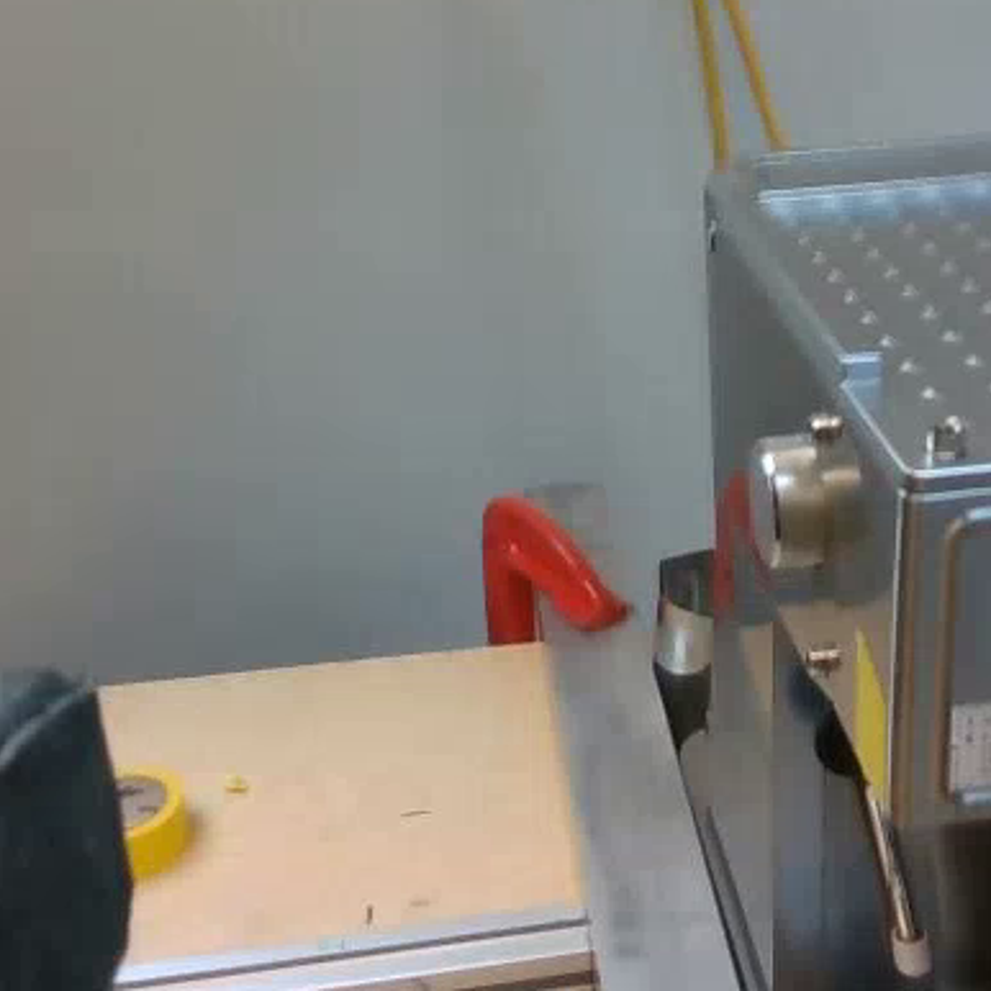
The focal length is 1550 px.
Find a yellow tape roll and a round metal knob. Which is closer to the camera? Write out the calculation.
Yellow tape roll: pixel (152, 822), depth ≈ 70.9 cm
Round metal knob: pixel (804, 494), depth ≈ 41.8 cm
Comparison: 41.8 < 70.9
Closer to the camera: round metal knob
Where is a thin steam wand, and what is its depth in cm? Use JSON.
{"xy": [881, 866], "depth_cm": 53.1}
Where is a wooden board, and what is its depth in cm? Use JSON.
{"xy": [363, 797], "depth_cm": 75.3}
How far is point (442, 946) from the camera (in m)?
0.635
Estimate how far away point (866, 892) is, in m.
0.540
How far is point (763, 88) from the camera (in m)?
0.860
